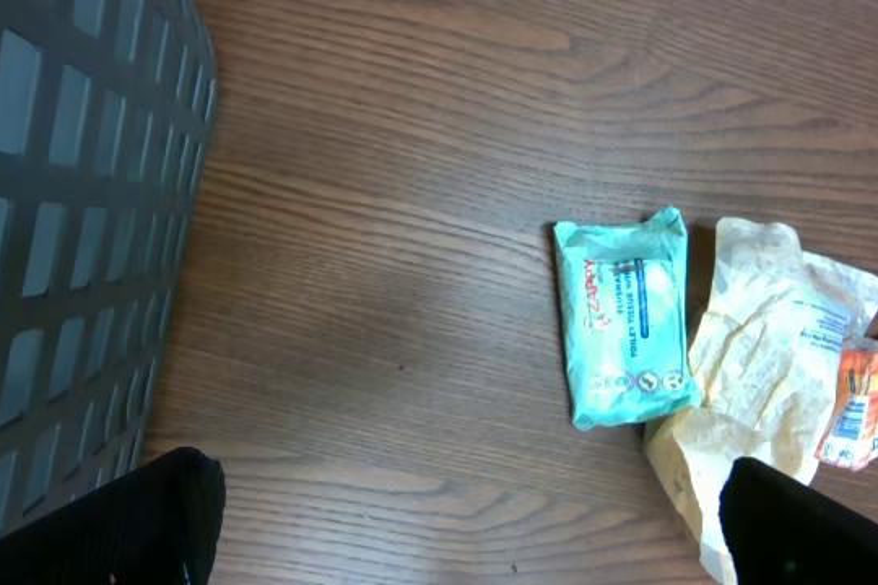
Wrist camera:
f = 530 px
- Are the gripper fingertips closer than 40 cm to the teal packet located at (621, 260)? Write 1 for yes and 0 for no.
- 1
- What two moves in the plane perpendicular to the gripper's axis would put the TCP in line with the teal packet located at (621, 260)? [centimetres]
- 8.9 cm right, then 4.5 cm down
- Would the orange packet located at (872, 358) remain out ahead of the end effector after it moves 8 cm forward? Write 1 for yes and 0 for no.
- 1
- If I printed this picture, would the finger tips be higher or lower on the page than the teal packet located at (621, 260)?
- lower
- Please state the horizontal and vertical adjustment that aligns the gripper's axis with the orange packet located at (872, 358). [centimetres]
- 23.7 cm right, then 9.6 cm down
